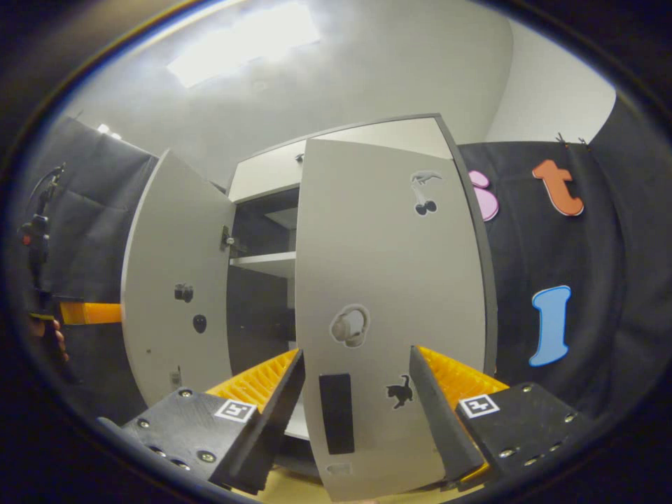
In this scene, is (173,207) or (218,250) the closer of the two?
(173,207)

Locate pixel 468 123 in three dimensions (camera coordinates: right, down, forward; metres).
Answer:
(1.145, -1.322, 1.438)

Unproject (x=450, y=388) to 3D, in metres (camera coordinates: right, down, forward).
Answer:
(0.055, 0.078, 0.082)

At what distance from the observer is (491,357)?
19.5cm

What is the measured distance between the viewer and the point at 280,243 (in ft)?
2.09

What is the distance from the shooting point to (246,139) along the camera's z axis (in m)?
1.61

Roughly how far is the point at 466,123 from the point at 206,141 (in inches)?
87.28

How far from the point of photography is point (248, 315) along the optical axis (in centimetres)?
48.1

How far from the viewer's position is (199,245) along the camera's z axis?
0.37m

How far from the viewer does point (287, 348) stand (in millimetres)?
605

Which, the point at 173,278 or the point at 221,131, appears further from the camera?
the point at 221,131

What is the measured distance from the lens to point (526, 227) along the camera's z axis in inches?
18.62

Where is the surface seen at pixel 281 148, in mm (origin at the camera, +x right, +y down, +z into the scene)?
(-129, -272, 460)

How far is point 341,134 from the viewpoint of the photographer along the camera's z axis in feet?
1.31

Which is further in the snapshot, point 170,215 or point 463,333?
point 170,215

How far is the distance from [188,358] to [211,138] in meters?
1.85

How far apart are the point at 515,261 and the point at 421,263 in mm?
467

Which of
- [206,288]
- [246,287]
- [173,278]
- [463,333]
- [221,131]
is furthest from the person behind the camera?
[221,131]

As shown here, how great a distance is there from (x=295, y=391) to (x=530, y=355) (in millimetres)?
639

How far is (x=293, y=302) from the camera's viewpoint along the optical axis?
688mm

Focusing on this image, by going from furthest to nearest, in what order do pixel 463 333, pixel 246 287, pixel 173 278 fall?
1. pixel 246 287
2. pixel 173 278
3. pixel 463 333

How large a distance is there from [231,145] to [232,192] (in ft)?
5.11
